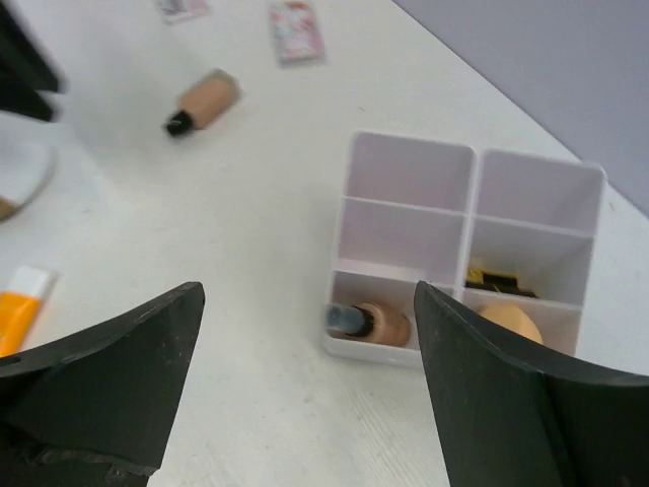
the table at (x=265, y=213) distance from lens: 420 mm.
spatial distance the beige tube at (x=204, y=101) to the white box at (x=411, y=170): 262 mm.
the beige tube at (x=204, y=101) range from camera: 446 mm.
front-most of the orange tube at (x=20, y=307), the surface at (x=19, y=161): The orange tube at (x=20, y=307).
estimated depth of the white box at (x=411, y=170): 321 mm.
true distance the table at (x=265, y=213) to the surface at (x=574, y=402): 381 mm.
